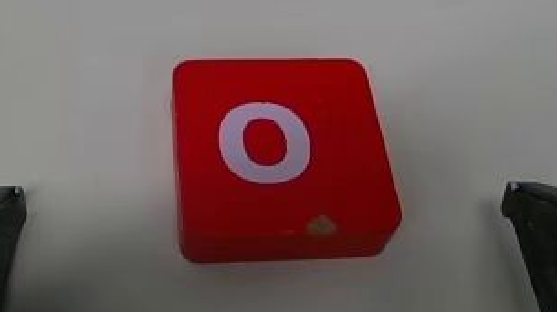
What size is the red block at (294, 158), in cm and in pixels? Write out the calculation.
Real size ≈ 3.2 cm
Opposite edges: (175, 162), (387, 155)
Size in pixels = √((387 − 175)² + (162 − 155)²) = 212 px
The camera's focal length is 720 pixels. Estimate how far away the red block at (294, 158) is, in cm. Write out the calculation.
Distance = focal length × real size / size in pixels = 720 × 3.2 / 212 = 10.9 cm
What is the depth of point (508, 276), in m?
0.114
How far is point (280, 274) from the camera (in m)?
0.112
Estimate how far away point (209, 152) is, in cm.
10.9
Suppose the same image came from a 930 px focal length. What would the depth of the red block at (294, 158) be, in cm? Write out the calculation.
Distance = focal length × real size / size in pixels = 930 × 3.2 / 212 = 14.0 cm
